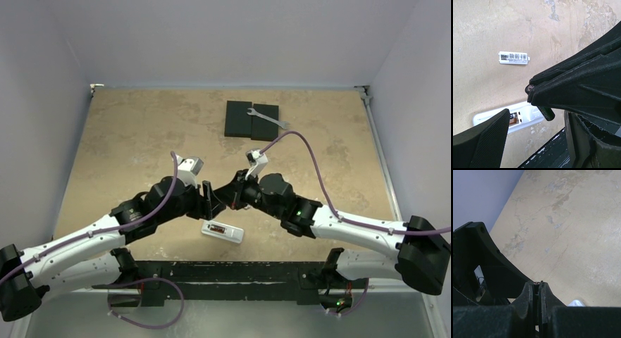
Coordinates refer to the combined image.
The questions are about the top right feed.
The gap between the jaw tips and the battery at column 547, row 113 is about 1.8 cm.
